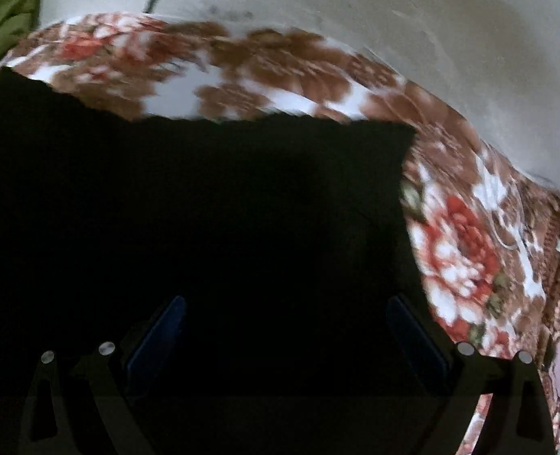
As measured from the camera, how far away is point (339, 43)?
0.28m

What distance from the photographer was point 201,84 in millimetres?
253

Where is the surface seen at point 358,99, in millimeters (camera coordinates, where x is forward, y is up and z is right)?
(278, 165, 99)

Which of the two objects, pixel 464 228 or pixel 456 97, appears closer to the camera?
pixel 464 228

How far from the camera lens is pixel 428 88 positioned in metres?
0.31

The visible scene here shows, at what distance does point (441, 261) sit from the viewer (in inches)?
9.44

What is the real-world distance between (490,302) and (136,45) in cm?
63.6

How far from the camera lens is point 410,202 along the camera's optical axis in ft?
0.83

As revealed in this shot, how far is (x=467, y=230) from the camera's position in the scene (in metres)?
0.26

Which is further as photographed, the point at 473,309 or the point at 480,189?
the point at 480,189

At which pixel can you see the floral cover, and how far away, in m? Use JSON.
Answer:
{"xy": [462, 257], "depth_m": 0.248}

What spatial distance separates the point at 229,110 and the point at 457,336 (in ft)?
1.15

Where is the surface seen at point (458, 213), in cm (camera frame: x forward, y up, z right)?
(26.4, 1.8, 23.2)

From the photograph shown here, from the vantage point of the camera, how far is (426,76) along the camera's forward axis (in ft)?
0.97

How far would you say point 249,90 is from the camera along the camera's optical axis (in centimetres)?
26.1

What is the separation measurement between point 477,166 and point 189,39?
482 millimetres

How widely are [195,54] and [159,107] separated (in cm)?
12.4
